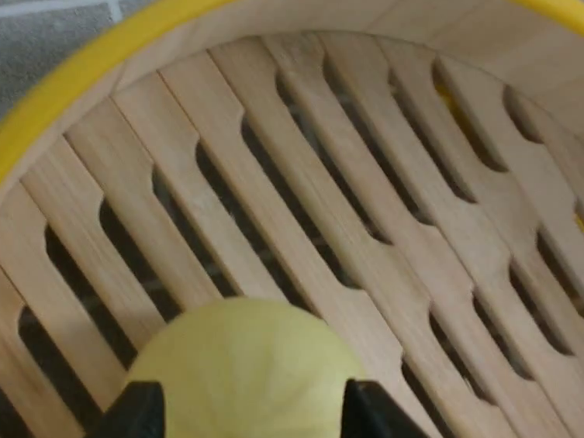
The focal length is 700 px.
Of point (x=360, y=43) and point (x=161, y=260), the one farther from the camera is point (x=360, y=43).
Point (x=81, y=122) sits 16.4 cm from the camera.
Going straight from point (x=183, y=63) to point (x=319, y=127) covers 3.9 cm.
The camera is separated from point (x=32, y=123) by 13.8 cm.
Point (x=53, y=17) appears at a camera distance of 19.3 cm.
